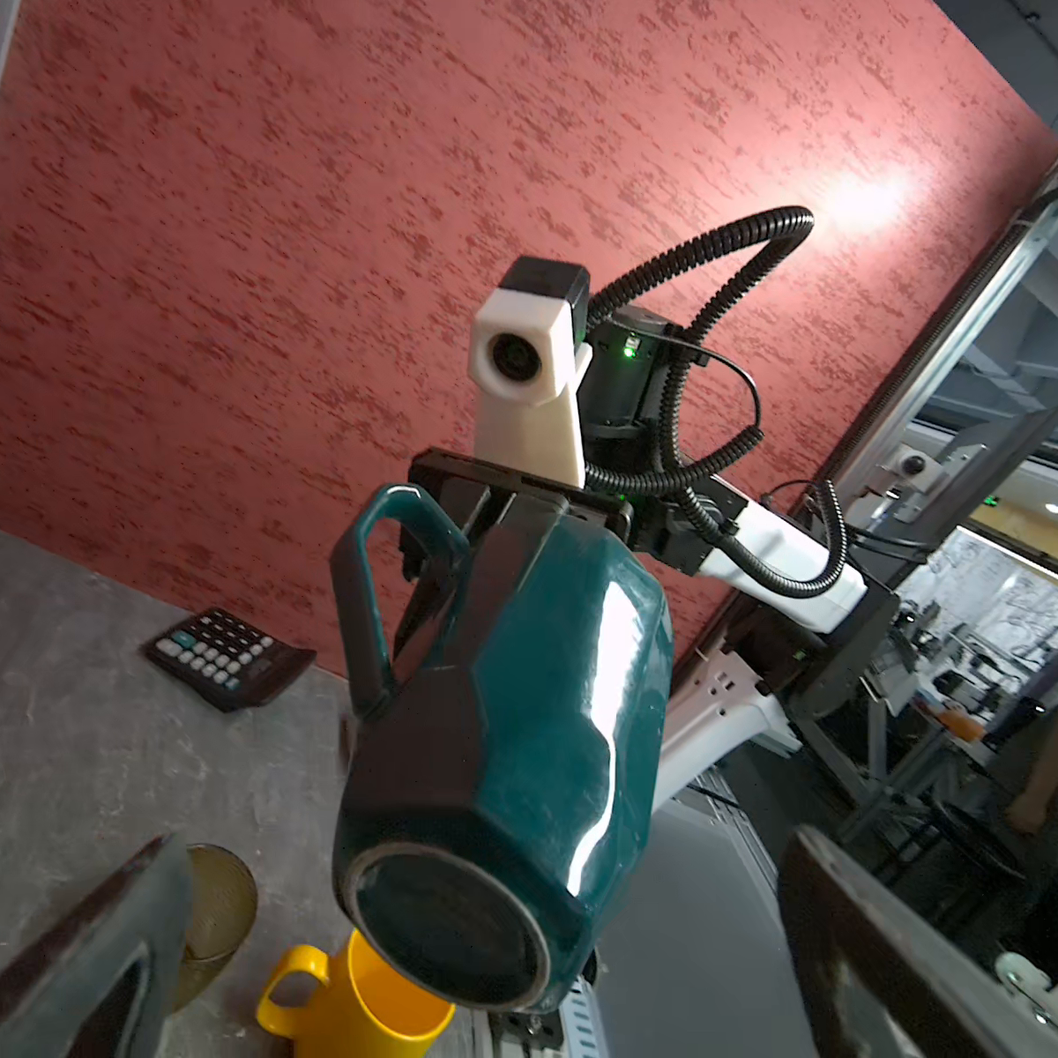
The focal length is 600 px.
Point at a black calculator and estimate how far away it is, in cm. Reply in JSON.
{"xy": [216, 651], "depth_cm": 64.7}
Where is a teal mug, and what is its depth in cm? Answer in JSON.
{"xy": [498, 795], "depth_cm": 11.8}
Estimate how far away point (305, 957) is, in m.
0.380
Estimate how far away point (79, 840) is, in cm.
44.6
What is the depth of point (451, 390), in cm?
71.3
